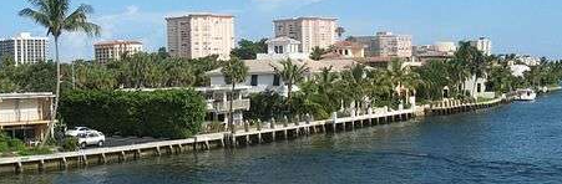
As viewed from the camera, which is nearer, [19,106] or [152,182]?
[152,182]

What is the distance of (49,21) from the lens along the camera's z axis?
75.8m

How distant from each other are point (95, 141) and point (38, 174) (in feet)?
44.1

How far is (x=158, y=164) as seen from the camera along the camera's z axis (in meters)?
70.8

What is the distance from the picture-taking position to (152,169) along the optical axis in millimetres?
67739

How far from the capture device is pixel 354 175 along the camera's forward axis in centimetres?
6422

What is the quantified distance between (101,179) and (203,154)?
1793 centimetres

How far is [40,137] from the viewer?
255 feet

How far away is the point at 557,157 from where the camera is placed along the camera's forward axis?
76.2m

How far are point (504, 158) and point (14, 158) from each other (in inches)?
1502

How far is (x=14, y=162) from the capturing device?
6458 cm

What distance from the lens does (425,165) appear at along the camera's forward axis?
70432mm

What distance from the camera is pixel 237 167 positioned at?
69.6 m

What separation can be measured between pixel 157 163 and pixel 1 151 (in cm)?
1208

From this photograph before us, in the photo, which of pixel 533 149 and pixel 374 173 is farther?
pixel 533 149

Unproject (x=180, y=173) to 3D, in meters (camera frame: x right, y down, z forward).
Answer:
(-7.19, 5.82, 65.52)

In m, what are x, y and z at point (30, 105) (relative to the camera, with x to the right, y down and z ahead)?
(-21.16, 1.17, 76.23)

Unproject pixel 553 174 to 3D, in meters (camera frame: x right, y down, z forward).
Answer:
(18.06, 5.49, 65.02)

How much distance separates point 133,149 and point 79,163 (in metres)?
6.66

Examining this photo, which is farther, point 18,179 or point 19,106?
point 19,106

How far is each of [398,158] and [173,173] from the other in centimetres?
1957
